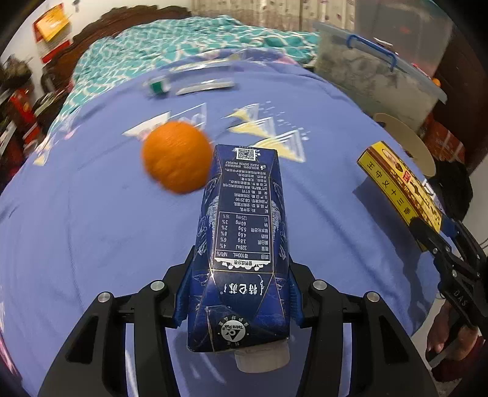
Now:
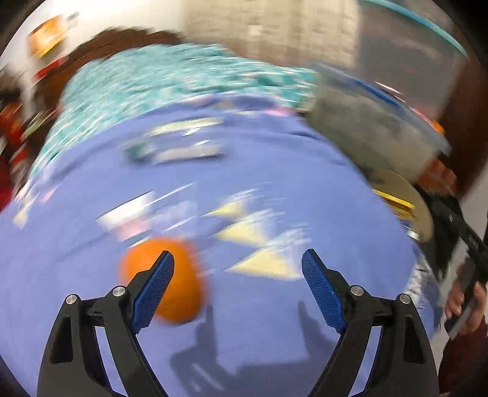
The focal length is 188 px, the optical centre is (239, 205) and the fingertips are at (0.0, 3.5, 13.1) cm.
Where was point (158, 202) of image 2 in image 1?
[175, 116]
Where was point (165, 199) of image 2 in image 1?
[181, 115]
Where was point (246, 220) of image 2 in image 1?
[254, 123]
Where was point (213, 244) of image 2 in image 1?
[226, 134]
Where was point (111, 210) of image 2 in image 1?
[135, 126]
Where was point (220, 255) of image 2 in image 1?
[233, 139]
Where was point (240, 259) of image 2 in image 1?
[250, 143]
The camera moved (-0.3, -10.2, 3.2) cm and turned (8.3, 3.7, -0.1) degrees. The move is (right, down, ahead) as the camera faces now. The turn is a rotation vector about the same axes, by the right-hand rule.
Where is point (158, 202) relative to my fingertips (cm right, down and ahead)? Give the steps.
In image 1: (175, 116)
Lens distortion: too large to triangulate
Estimated depth: about 24.9 cm
Right of the camera: about -11.4 cm
Down from the camera: about -0.5 cm
Offset = (right, down, depth) - fingertips = (-11.4, -0.5, 24.9) - (0.0, 3.5, 13.1) = (-11.4, -4.0, 11.8) cm
Between the fingers? no
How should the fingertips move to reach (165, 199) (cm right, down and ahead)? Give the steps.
In image 1: (181, 115)
Lens distortion: too large to triangulate
Estimated depth: about 25.2 cm
Right of the camera: about -10.5 cm
Down from the camera: about -0.8 cm
Offset = (right, down, depth) - fingertips = (-10.5, -0.8, 25.2) - (0.0, 3.5, 13.1) = (-10.5, -4.3, 12.1) cm
Between the fingers? no
